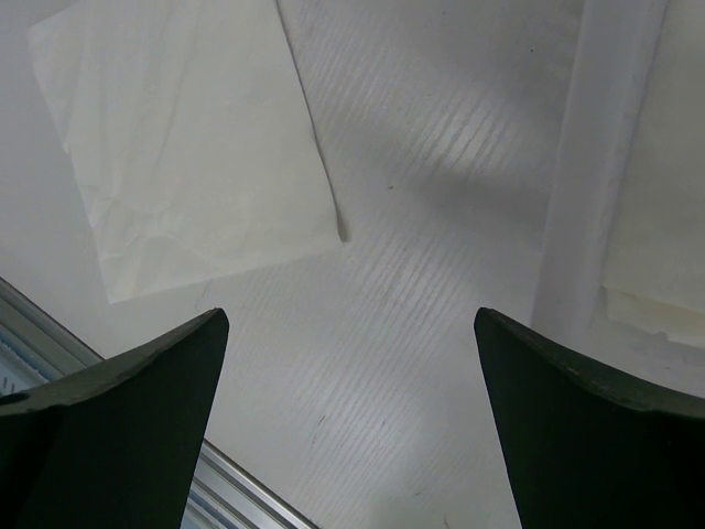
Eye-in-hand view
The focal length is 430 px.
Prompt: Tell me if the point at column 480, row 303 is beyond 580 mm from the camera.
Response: No

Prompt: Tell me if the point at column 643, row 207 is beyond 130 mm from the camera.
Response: Yes

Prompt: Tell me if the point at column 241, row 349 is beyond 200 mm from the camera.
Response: Yes

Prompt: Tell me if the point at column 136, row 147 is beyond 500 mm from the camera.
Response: No

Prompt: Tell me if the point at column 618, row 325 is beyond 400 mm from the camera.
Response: No

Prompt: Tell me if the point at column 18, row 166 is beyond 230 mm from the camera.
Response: Yes

